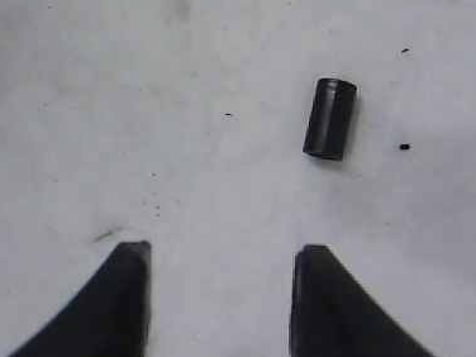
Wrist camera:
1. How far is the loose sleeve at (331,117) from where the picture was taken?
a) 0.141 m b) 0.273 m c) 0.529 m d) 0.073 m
b)
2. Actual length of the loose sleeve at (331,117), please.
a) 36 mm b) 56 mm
a)
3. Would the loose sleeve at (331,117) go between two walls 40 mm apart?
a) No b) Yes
b)
